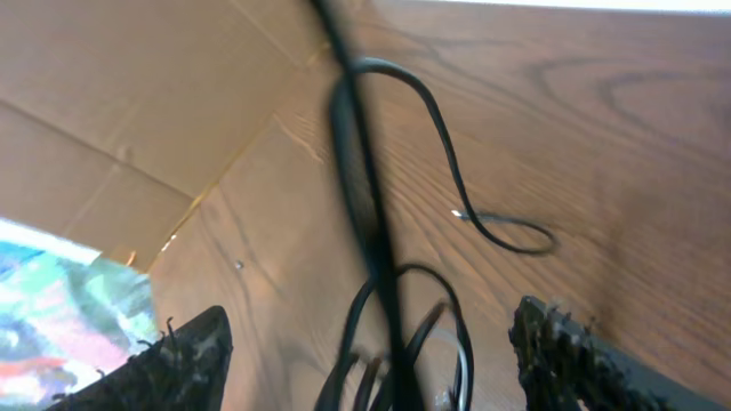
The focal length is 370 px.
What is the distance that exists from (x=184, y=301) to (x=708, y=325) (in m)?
0.725

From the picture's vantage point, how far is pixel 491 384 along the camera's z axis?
318 millimetres

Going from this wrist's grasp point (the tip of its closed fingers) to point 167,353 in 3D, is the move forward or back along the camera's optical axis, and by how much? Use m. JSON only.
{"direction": "back", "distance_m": 0.026}

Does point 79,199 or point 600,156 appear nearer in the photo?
point 600,156

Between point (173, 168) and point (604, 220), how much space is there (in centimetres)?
77.6

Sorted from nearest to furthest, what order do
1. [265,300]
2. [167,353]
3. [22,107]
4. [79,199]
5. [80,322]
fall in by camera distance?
[167,353] < [265,300] < [22,107] < [79,199] < [80,322]

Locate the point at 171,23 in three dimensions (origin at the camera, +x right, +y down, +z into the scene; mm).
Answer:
(-347, -329, 670)

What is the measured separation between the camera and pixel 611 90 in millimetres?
376

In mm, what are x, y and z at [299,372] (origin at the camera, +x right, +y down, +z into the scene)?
(-76, 206, 450)

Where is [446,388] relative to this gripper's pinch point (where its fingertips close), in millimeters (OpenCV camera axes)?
(78, 135, 245)

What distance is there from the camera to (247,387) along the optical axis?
492 mm

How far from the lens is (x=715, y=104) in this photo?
31.5cm

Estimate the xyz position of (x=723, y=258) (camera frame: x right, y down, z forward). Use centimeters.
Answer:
(26.2, 4.0, 26.7)

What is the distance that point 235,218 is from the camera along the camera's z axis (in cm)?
71.7

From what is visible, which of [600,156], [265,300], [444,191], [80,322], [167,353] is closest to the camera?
[167,353]

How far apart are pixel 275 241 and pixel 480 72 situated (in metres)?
0.397

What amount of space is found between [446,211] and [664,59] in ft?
0.848

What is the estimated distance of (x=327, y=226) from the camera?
0.545m

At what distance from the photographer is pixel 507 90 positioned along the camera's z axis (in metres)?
0.458

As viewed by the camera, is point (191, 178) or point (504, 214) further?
point (191, 178)

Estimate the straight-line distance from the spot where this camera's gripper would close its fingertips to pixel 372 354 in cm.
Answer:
33.3

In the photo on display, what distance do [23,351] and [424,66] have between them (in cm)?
100.8

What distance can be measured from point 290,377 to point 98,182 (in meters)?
0.570

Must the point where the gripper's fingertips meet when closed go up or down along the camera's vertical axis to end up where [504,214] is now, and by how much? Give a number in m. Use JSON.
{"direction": "up", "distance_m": 0.024}

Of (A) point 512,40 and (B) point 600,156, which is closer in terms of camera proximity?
(B) point 600,156

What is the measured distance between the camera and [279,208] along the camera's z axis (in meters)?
0.643

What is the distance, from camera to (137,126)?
71.6 cm
